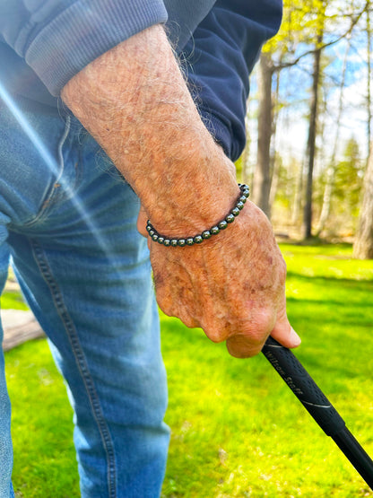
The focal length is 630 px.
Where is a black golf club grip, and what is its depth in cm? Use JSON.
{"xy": [303, 387], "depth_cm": 46.3}
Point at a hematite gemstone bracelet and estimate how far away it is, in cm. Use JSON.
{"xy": [206, 231], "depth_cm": 41.2}
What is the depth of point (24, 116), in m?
0.449
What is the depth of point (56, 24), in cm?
37.9
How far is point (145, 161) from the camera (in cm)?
40.1
